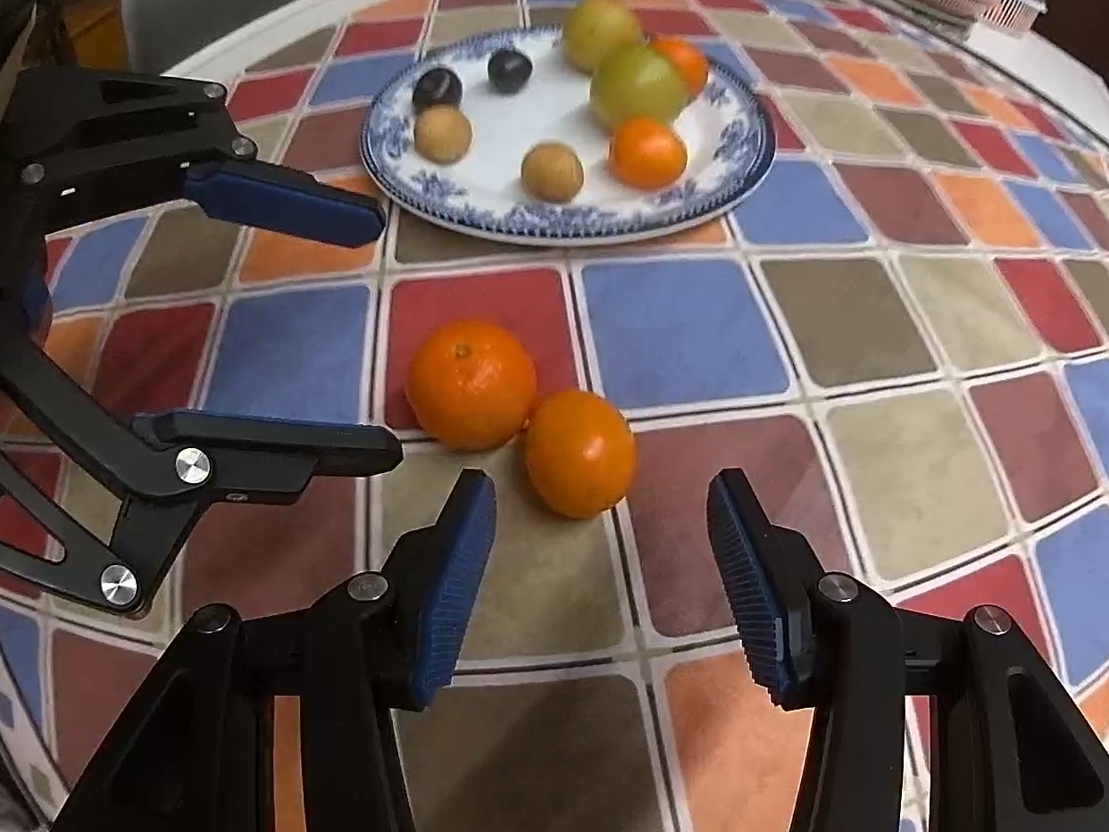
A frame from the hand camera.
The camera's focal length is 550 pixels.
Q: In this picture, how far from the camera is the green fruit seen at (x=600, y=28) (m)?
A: 0.281 meters
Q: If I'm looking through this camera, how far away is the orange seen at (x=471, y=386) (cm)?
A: 14.7 centimeters
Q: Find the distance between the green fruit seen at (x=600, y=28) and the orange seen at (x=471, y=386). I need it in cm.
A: 23.4 centimeters
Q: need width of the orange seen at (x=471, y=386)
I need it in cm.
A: 3.8 centimeters
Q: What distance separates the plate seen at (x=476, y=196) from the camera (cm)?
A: 22.7 centimeters
